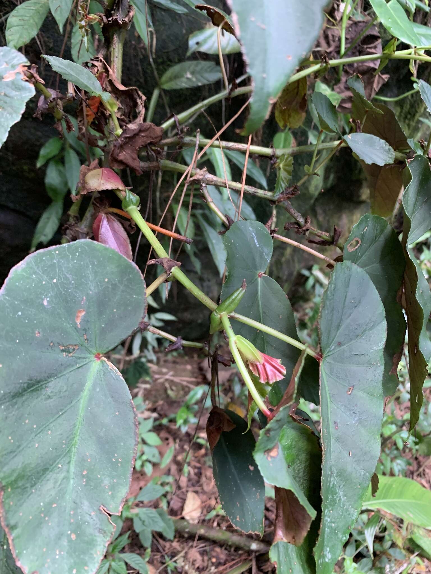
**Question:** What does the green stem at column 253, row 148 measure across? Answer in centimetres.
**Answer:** 0.7

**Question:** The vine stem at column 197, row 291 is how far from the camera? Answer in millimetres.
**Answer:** 307

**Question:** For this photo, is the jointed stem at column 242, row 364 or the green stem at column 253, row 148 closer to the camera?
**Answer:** jointed stem

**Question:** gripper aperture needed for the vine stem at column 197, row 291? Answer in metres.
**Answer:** 0.007

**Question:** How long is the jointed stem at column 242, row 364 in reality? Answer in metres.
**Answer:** 0.073

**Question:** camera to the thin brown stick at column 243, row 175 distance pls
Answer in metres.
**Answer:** 0.397

